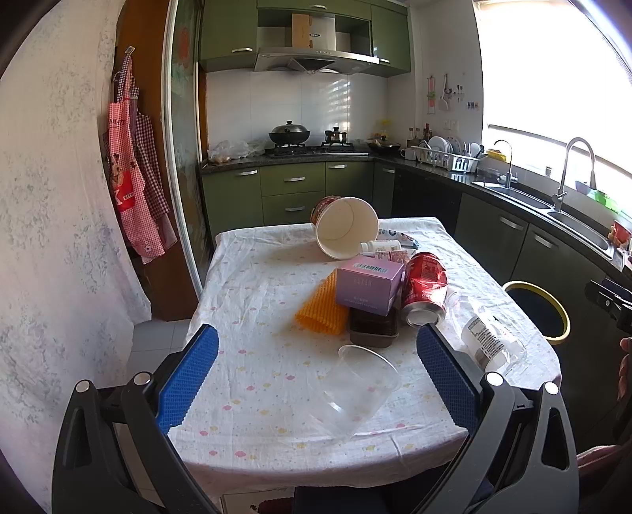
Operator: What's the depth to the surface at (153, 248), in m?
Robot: 0.950
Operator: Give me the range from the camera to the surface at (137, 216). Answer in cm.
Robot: 85.7
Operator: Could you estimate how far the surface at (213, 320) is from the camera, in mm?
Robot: 350
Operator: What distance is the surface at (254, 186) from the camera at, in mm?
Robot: 1581
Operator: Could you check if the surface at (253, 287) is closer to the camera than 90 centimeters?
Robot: yes
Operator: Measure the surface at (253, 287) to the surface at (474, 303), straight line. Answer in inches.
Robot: 16.0
